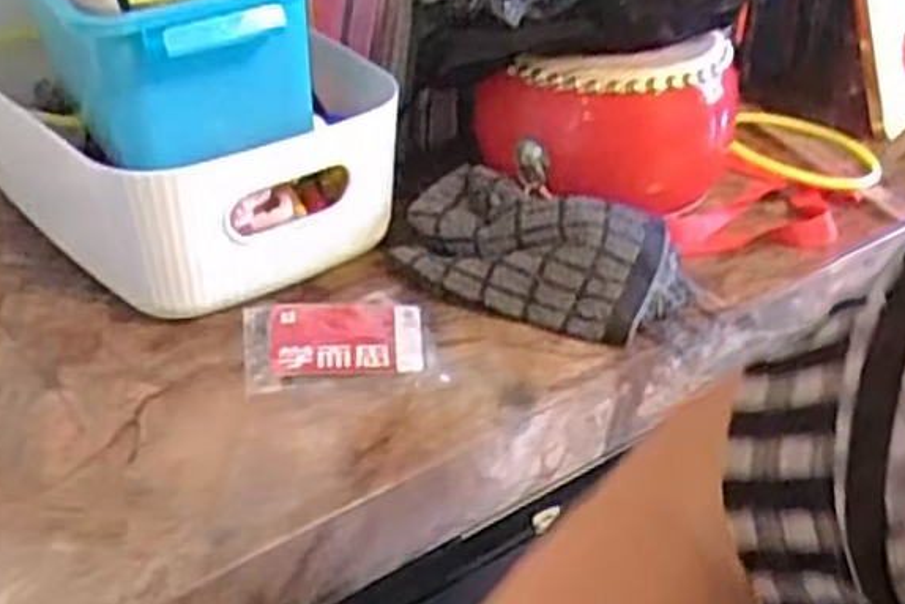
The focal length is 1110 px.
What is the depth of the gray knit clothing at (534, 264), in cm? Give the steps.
Edge pixels: (401, 216), (681, 295)
Actual size ≈ 18.3 cm
Size in pixels = sqrt((681 - 401)^2 + (295 - 216)^2) = 291 px
Depth = focal length * actual size / size in pixels = 1110 * 18.3 / 291 = 69.8 cm
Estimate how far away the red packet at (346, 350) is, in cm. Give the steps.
Edge pixels: (242, 349), (433, 338)
Actual size ≈ 11.1 cm
Size in pixels = sqrt((433 - 242)^2 + (349 - 338)^2) = 191 px
Depth = focal length * actual size / size in pixels = 1110 * 11.1 / 191 = 64.5 cm
